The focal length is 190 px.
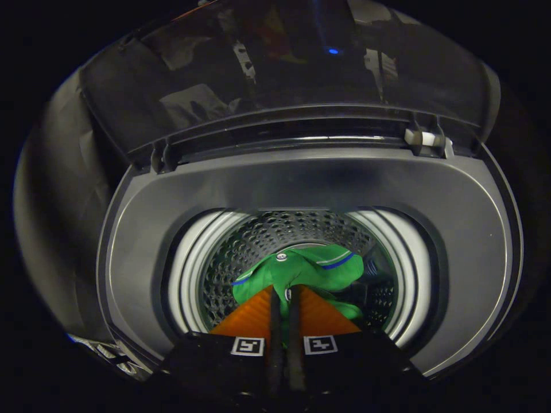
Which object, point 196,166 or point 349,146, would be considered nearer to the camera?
point 349,146

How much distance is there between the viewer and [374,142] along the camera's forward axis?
0.14 m

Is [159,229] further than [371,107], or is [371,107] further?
[159,229]

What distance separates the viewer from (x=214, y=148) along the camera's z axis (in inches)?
6.87

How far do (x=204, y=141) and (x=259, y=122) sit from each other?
6.3cm

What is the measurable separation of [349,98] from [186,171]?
17.4 cm

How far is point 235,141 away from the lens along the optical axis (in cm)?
16.6

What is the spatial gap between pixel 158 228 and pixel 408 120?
0.960 feet

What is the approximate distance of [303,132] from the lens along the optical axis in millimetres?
150

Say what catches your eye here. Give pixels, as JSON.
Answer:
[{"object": "washing machine", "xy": [314, 183]}, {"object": "lid", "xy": [280, 63]}, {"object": "green garment", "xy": [303, 269]}, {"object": "white inner ring", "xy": [187, 275]}]

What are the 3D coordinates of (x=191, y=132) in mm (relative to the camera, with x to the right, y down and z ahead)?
(-84, -84, 155)

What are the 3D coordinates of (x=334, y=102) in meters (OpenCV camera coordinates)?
(0.046, -0.095, 0.118)

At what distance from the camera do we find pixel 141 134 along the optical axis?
0.501 ft

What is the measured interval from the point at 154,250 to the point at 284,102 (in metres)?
0.22

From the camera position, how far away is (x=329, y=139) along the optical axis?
0.15 metres

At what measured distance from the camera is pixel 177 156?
178 mm

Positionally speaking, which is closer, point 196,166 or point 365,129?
point 365,129

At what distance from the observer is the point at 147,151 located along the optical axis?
0.17 metres
